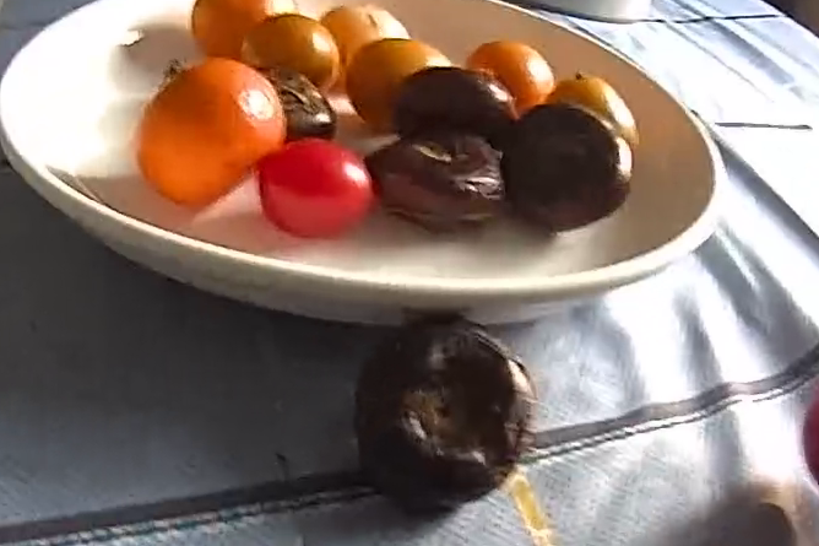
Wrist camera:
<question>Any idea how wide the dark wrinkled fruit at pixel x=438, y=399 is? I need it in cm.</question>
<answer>I'd say 3.9 centimetres.</answer>
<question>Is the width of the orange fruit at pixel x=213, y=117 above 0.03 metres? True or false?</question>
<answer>true</answer>
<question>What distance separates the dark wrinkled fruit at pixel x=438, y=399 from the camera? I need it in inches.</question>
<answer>Roughly 6.3 inches from the viewpoint.</answer>
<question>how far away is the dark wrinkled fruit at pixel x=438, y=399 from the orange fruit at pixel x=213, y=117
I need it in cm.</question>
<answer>roughly 9.9 centimetres</answer>
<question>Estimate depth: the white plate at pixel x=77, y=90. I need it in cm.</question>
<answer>I'd estimate 26.4 centimetres.</answer>
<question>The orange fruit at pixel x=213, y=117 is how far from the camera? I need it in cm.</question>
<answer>Around 19.6 centimetres.</answer>
